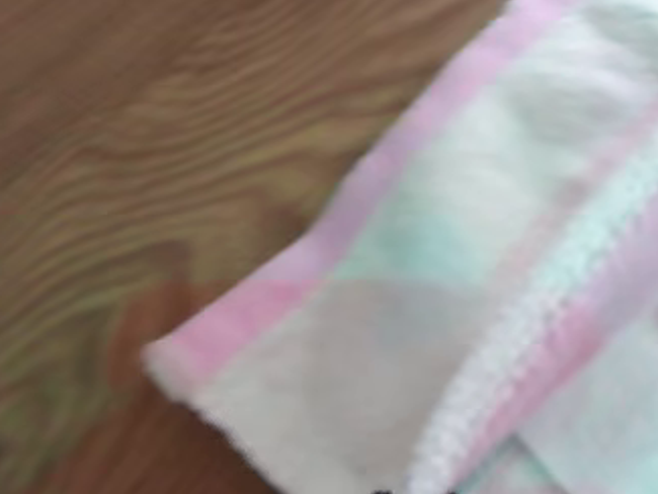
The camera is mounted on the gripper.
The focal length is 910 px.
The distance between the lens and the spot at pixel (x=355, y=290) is 21.8 cm.
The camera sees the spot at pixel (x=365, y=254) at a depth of 22.2 cm.
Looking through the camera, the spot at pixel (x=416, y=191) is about 22.6 cm away.
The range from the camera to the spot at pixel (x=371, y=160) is 23.1 cm.
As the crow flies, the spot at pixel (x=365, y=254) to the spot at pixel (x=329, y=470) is 5.3 cm.
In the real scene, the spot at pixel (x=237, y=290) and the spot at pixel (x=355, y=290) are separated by 2.9 cm, point to point.
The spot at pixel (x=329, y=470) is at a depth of 20.2 cm.
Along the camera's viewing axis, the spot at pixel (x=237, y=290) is 22.2 cm out.
